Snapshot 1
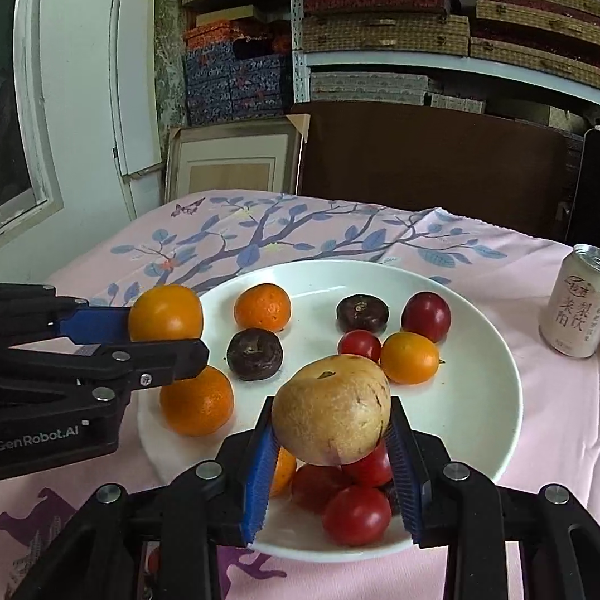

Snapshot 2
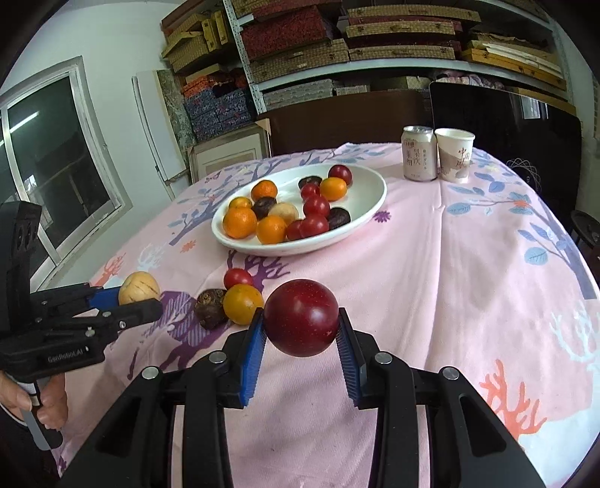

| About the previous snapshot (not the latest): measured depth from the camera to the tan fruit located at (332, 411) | 0.106 m |
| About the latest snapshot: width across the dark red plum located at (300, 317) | 0.034 m |
